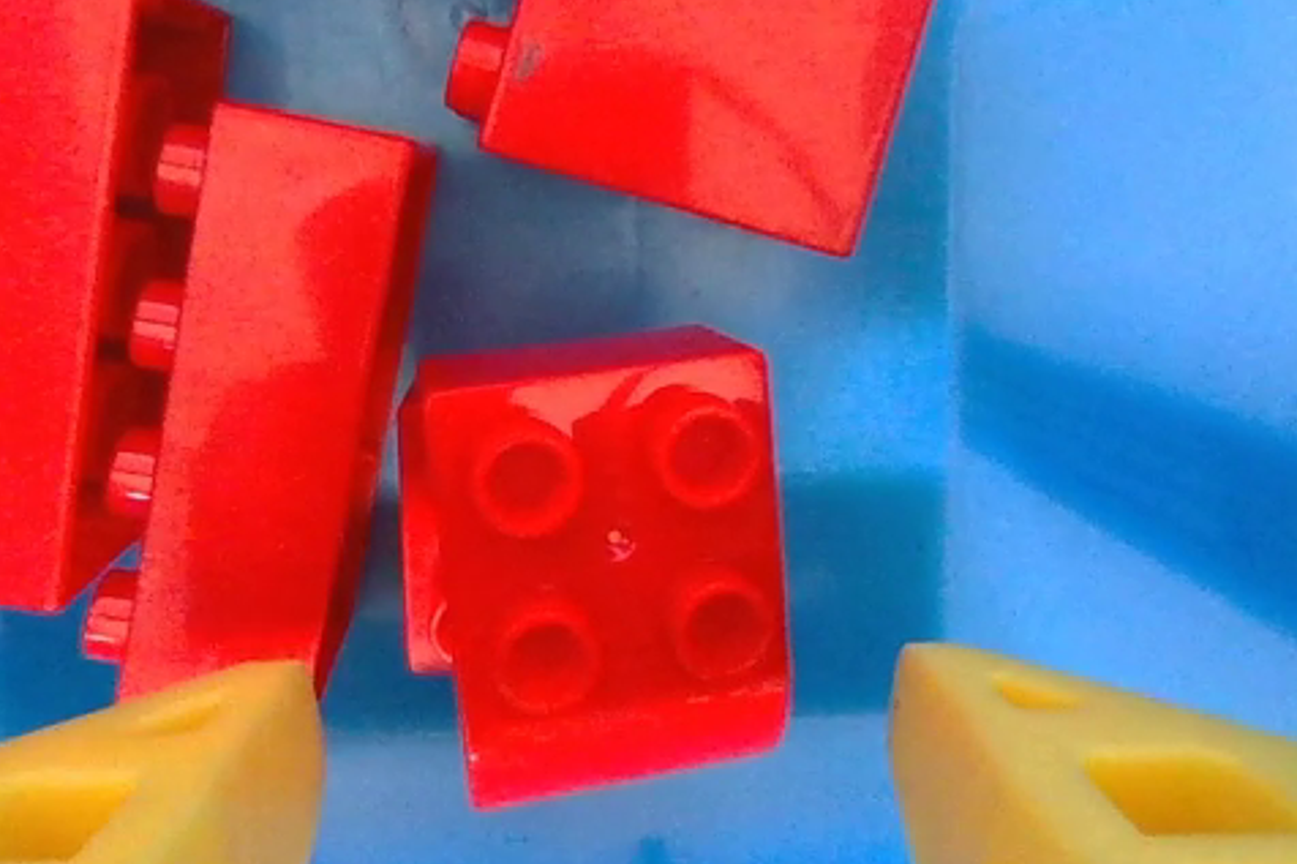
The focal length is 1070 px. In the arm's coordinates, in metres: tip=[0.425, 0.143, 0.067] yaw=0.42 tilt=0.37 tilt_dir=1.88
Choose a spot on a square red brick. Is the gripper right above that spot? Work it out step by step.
Square red brick: at (595, 560)
Going straight down, the gripper lands at: (602, 688)
Gap right in the image ≈ 0.000 m
Gap up in the image ≈ 0.012 m
Image right, in the arm's axes = (cos(yaw), sin(yaw)) = (cos(0.42), sin(0.42)) = (0.913, 0.408)
Image up, in the arm's axes = (-sin(yaw), cos(yaw)) = (-0.408, 0.913)
Move = gap right × image right + gap up × image up = 0.000 × (0.913, 0.408) + 0.012 × (-0.408, 0.913) = (-0.005, 0.011) m
Goal = tip + move = (0.425, 0.143) + (-0.005, 0.011) = (0.420, 0.154) m
Distance to move = √((-0.005)² + 0.011²) = 0.012 m
Lined up (within 0.02 m)? 0.012 < 0.02, so yes
